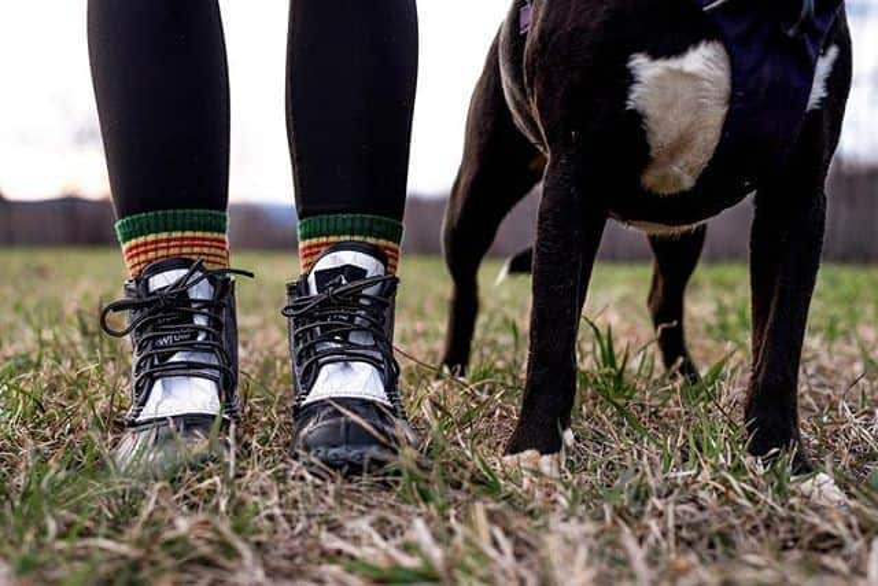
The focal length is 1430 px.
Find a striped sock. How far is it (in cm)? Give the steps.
Position in the image: (174, 238)
Edges: (120, 239), (225, 236)
Size in the image = √((225 − 120)² + (239 − 236)²) = 105 px
True size ≈ 8.7 cm
Distance = focal length × true size / size in the image = 1430 × 8.7 / 105 = 118.5 cm
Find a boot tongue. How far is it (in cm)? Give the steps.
Position in the image: (351, 371)
Edges: (349, 243), (349, 397)
Size in the image = 397 − 243 = 154 px
True size ≈ 12.6 cm
Distance = focal length × true size / size in the image = 1430 × 12.6 / 154 = 117.0 cm
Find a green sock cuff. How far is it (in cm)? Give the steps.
Position in the image: (170, 223)
Edges: (115, 228), (228, 218)
Size in the image = √((228 − 115)² + (228 − 218)²) = 113 px
True size ≈ 9.3 cm
Distance = focal length × true size / size in the image = 1430 × 9.3 / 113 = 117.7 cm
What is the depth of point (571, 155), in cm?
111.0
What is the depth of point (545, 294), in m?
1.118
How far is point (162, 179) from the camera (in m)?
1.169
